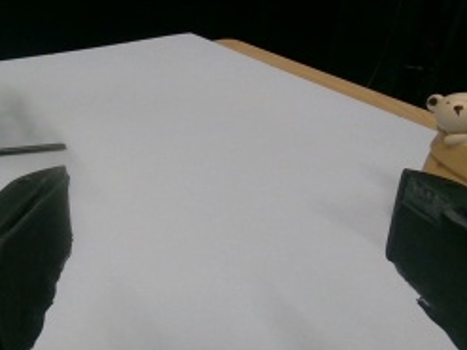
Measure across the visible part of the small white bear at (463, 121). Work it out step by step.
Actual size ≈ 2.9 cm
Endpoints: (463, 93), (463, 142)
Apparent size = 142 - 93 = 49 px
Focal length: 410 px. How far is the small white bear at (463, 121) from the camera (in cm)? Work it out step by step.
Distance from the camera = focal length · actual size / apparent size = 410 · 2.9 / 49 = 24.3 cm
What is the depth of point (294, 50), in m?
1.707
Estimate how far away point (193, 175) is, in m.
0.343
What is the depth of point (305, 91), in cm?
51.0
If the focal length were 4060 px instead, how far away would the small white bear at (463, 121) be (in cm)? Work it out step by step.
Distance from the camera = focal length · actual size / apparent size = 4060 · 2.9 / 49 = 240.3 cm
